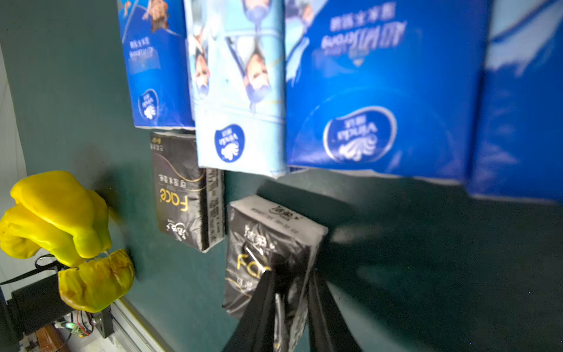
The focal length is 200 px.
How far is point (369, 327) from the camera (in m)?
0.09
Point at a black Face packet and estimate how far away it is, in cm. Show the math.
Location: (188, 187)
Edges: (184, 134), (194, 247)
Size in pixels = √((194 - 184)² + (247 - 134)²) = 113 px
Actual size ≈ 6.1 cm
Distance from the camera = focal length × actual size / size in pixels = 200 × 6.1 / 113 = 10.8 cm
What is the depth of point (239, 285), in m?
0.10
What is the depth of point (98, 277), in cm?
19.0
